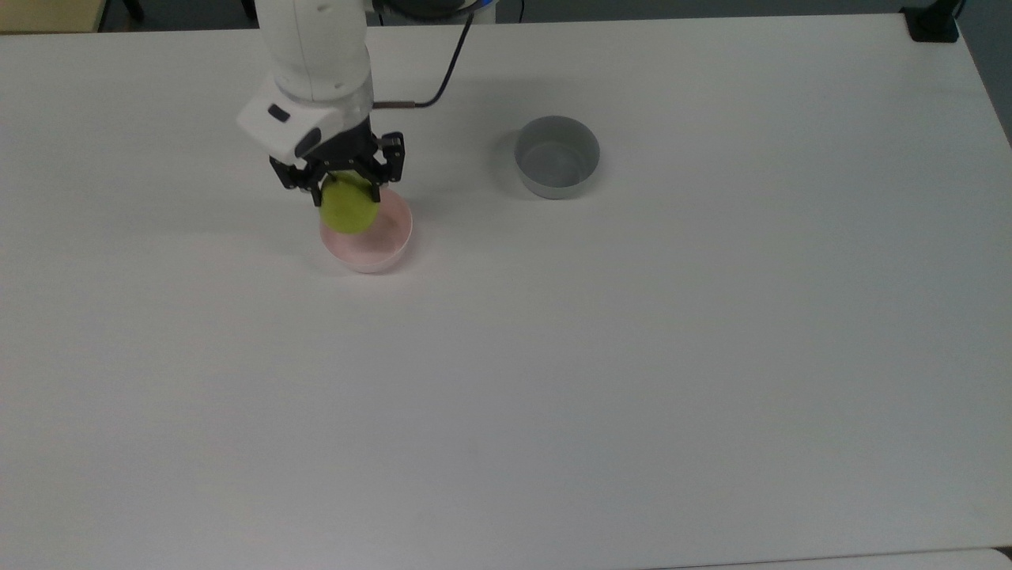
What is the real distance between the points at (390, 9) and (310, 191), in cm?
24.3
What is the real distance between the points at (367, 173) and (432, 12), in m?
0.210
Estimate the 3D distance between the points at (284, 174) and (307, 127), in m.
0.151
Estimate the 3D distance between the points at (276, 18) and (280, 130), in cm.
11.0
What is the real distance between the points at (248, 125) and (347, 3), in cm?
15.4
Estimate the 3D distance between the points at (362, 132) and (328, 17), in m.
0.166
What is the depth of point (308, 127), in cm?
62.6
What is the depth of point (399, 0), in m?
0.620
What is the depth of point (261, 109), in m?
0.631
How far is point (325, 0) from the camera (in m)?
0.531
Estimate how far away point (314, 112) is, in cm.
62.7
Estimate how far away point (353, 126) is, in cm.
68.4
